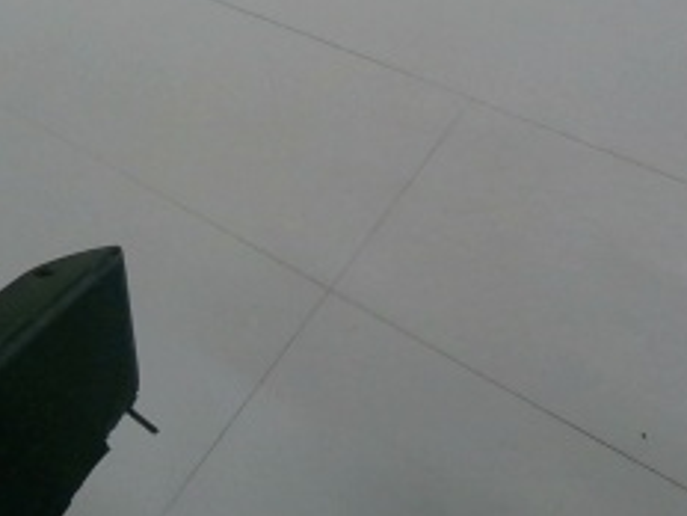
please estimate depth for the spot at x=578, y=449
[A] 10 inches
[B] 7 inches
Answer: [B] 7 inches
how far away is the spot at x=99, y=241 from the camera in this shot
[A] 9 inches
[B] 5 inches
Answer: [A] 9 inches
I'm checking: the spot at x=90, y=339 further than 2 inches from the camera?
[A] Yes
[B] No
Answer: [A] Yes
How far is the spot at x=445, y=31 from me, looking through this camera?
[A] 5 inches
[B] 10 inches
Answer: [B] 10 inches
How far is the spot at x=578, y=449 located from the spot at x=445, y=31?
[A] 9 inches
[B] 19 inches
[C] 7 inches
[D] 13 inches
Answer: [C] 7 inches
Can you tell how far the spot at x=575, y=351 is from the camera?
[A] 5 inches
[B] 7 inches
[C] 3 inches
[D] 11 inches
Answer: [B] 7 inches
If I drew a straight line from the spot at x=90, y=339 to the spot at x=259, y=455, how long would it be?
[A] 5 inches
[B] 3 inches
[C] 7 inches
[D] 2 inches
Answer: [A] 5 inches
